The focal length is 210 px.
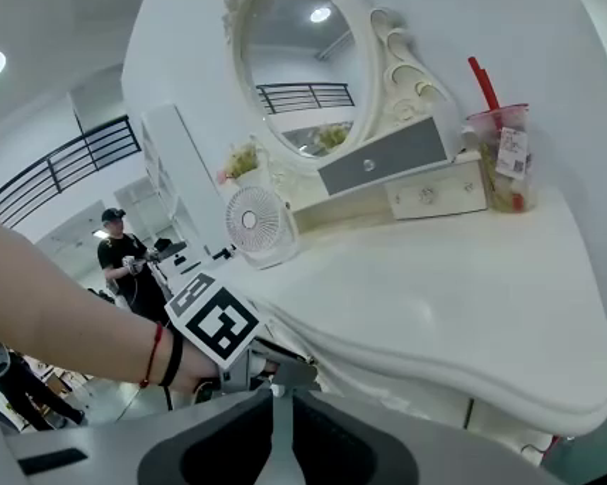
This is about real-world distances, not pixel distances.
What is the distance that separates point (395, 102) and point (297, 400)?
1.762ft

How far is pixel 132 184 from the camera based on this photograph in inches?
112.31

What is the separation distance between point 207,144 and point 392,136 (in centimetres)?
123.1

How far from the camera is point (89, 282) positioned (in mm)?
2869

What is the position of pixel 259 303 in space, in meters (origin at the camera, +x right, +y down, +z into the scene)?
(-0.073, 0.101, 0.342)

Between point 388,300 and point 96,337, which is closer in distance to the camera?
point 96,337

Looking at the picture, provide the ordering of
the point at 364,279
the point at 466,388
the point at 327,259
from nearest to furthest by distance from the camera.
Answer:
the point at 466,388 → the point at 364,279 → the point at 327,259

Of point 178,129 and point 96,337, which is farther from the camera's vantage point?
point 178,129

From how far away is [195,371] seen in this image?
0.164m

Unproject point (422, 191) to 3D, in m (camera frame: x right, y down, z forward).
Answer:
(0.203, -0.092, 0.354)

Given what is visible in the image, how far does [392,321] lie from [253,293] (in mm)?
267

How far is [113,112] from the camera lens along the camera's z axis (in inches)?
109.94

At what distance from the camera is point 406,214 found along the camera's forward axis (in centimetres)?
39.9

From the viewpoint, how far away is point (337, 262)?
354mm

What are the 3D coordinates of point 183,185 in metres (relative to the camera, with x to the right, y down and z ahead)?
(-0.780, -0.402, 1.296)

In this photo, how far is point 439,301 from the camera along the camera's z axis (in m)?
0.167

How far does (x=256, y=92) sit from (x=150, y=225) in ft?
12.501

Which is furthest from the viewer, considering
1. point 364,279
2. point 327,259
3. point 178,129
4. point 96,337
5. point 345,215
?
point 178,129

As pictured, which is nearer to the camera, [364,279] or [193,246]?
[364,279]

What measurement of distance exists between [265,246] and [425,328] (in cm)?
36.7

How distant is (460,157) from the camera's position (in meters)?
0.278

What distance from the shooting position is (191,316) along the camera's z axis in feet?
0.543

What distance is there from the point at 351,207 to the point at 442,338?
50.0 cm
